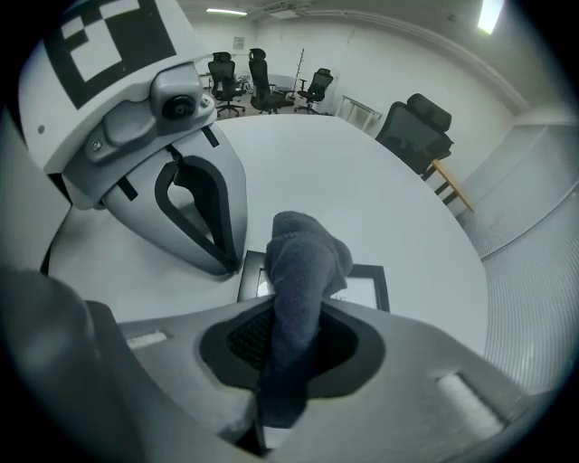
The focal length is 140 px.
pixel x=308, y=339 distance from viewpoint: 7 cm
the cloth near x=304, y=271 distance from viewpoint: 9 cm
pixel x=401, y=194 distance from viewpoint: 28 cm
